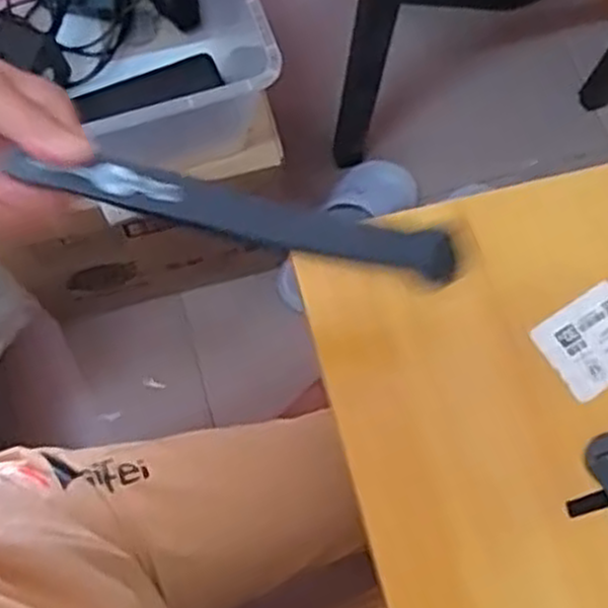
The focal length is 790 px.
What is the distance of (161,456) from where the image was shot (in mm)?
520

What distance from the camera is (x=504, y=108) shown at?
1.091 m

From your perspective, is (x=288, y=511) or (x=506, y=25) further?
(x=506, y=25)

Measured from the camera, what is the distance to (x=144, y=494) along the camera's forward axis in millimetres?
496

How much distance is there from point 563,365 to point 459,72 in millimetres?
748

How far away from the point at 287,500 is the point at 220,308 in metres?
0.485

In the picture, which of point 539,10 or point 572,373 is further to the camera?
point 539,10

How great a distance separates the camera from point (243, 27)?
2.385 ft

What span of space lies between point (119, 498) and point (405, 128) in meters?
0.730

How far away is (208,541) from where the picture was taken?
0.487 metres

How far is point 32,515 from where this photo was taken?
0.447 metres

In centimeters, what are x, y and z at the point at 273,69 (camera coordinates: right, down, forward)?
(-2.2, -17.0, 56.7)

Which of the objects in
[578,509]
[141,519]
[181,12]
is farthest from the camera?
[181,12]

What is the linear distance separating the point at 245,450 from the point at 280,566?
0.077 m

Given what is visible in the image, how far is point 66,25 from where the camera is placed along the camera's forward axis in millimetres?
718

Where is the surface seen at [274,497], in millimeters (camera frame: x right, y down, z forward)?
(-19, 121, 500)

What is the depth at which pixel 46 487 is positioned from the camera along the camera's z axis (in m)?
0.482

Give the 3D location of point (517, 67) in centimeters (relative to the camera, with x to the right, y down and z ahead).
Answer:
(29.8, -33.0, 109.0)

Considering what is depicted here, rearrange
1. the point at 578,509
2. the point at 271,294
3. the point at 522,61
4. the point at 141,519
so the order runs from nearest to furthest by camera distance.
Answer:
the point at 578,509 → the point at 141,519 → the point at 271,294 → the point at 522,61

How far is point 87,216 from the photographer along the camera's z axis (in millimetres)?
696

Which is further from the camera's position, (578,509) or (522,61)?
(522,61)

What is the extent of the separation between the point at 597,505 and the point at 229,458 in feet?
0.737

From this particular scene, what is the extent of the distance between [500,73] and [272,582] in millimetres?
818
